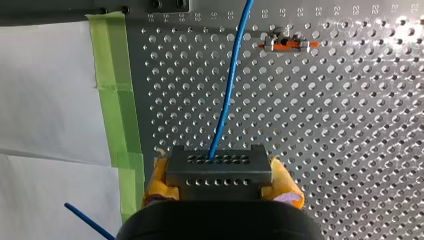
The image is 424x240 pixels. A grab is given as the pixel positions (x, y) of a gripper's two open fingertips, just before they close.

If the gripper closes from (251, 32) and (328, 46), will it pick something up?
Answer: Yes

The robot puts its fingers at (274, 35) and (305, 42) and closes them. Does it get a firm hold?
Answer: No

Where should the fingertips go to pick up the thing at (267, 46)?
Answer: [[285, 65], [292, 22]]

